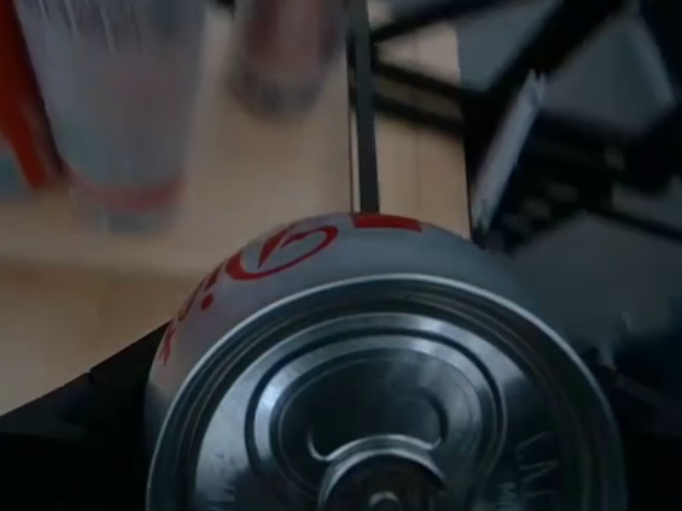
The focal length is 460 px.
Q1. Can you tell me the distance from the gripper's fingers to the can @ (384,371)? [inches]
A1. I estimate 1.7 inches.

